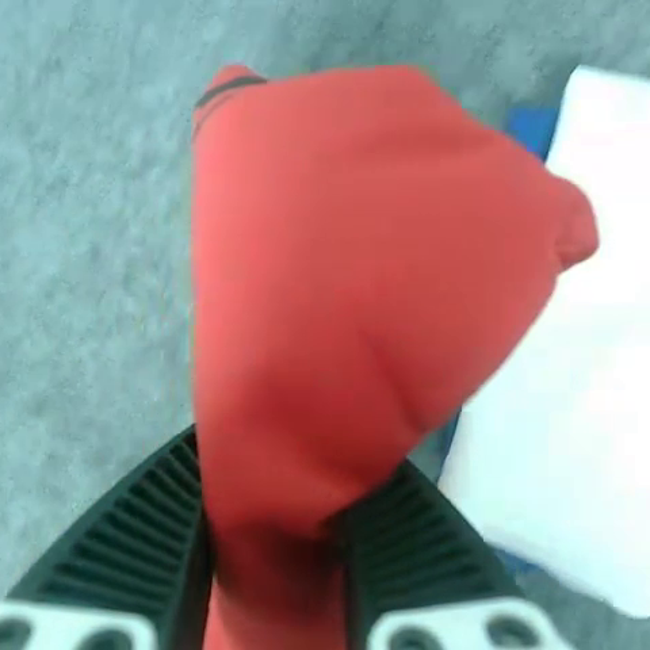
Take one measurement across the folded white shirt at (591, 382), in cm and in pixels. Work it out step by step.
Actual size ~ 18.9 cm
Edges: (591, 71), (591, 593)
Size in the image = 593 - 71 = 522 px
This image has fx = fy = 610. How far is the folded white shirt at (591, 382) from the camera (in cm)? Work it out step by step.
Depth = focal length * actual size / size in the image = 610 * 18.9 / 522 = 22.1 cm
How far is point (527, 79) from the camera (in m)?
0.252
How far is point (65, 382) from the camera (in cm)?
29.8
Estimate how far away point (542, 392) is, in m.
0.223
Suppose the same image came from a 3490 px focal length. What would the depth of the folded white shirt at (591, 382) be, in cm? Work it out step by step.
Depth = focal length * actual size / size in the image = 3490 * 18.9 / 522 = 126.4 cm
